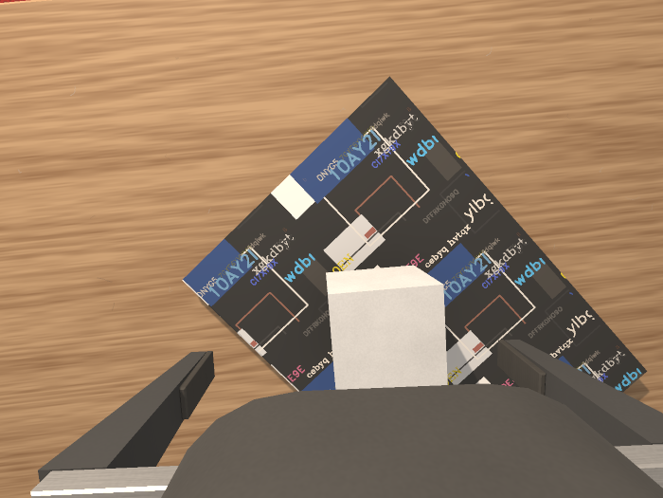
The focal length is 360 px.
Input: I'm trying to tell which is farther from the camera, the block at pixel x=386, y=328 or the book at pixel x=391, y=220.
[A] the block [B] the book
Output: B
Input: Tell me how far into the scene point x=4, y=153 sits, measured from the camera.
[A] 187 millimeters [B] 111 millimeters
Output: A
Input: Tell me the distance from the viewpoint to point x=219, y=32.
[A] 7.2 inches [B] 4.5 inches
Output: A
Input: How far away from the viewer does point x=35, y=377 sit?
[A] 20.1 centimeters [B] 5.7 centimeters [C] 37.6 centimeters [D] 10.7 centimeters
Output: A
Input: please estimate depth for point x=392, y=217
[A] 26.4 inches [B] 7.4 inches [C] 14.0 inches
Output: B
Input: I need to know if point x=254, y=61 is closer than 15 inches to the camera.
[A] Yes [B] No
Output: A
